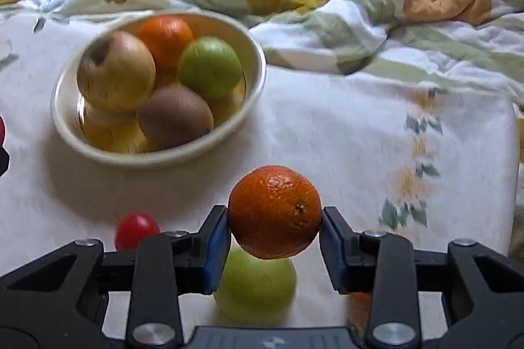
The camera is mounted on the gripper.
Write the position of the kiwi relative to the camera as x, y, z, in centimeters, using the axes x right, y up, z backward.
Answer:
(-7.1, 0.7, -29.8)
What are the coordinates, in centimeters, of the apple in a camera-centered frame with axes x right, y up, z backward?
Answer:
(-12.2, 3.8, -30.6)
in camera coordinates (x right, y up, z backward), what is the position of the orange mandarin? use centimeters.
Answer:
(0.1, -2.9, -12.4)
